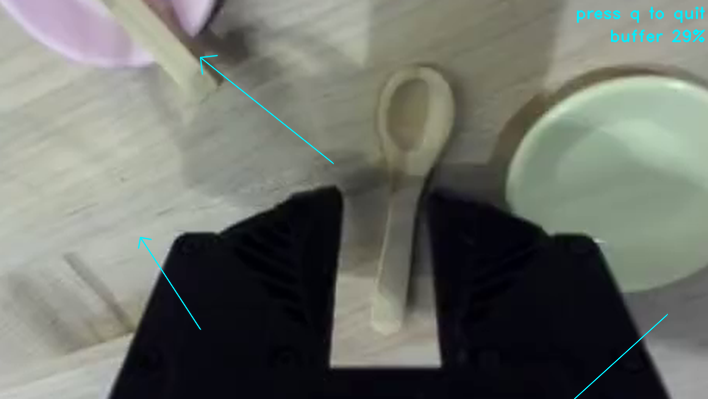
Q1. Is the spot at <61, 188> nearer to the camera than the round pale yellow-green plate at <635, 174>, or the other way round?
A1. the round pale yellow-green plate at <635, 174>

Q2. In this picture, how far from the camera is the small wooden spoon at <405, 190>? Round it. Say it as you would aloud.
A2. twenty-one centimetres

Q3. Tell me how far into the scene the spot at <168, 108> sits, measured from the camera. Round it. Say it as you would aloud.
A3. twenty-one centimetres

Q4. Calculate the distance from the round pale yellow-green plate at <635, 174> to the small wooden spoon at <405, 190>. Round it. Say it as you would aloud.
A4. eight centimetres

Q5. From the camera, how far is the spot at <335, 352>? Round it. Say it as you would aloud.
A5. twenty-five centimetres

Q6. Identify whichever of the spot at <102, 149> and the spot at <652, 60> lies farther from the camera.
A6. the spot at <102, 149>

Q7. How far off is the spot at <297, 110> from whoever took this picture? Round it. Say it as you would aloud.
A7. twenty centimetres

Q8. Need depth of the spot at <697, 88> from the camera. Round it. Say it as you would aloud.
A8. seventeen centimetres

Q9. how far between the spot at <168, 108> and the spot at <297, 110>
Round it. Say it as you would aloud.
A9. five centimetres

